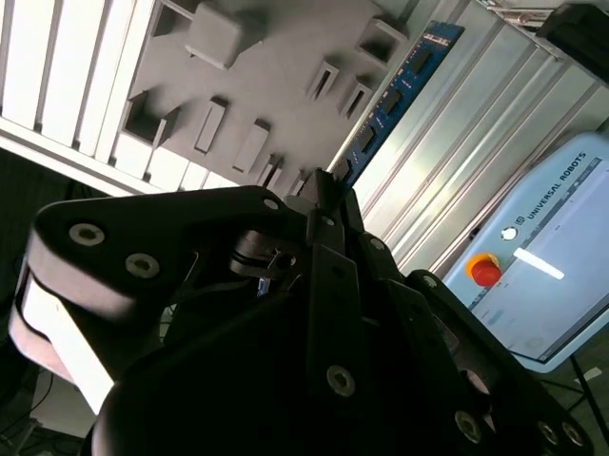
**Question:** The point at column 169, row 276 and the point at column 533, row 270: distance? Use centimetres. A rough figure will do. Return JSON.
**Answer:** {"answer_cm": 47}

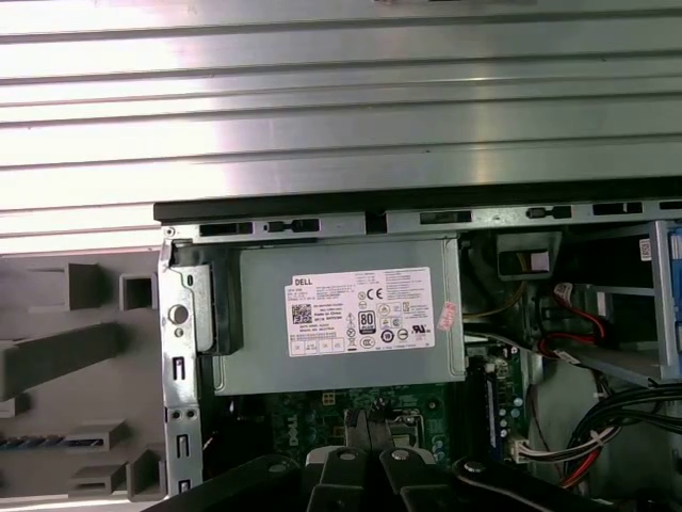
**Question:** The point at column 509, row 352 and the point at column 97, row 386: distance? Use centimetres. A rough figure will do. Return JSON.
**Answer:** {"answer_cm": 36}

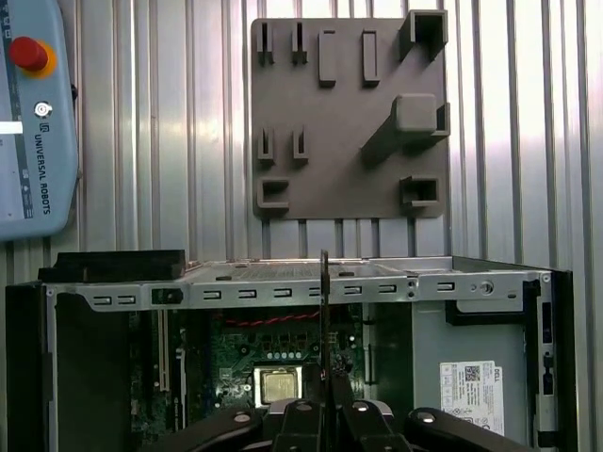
**Question:** The point at column 147, row 429 and the point at column 584, row 128: distance? Use centimetres. A rough figure will do. Return JSON.
**Answer:** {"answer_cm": 57}

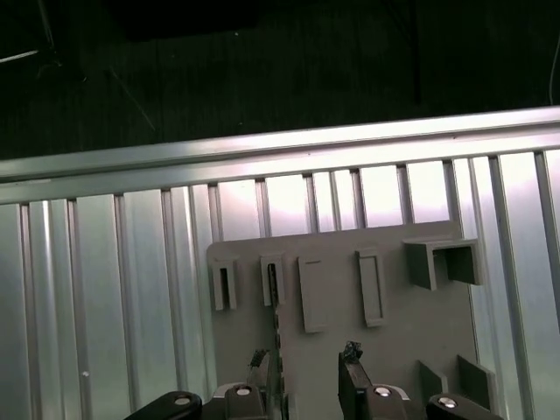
**Question:** The point at column 485, row 52 and the point at column 329, row 192: distance? Use centimetres. A rough figure will do. Return JSON.
**Answer:** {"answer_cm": 121}

